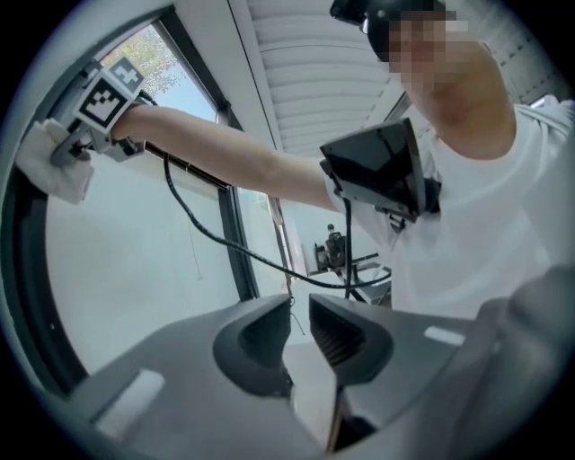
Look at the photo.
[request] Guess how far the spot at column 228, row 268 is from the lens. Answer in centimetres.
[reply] Around 66.5 centimetres
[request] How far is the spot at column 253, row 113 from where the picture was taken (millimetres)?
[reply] Around 1087 millimetres
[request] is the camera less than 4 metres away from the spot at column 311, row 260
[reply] Yes
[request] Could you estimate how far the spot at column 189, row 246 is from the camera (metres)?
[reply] Around 0.436 metres
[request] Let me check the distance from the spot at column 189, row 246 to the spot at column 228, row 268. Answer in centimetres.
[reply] Around 27.6 centimetres
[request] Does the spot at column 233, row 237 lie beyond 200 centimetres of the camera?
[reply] No
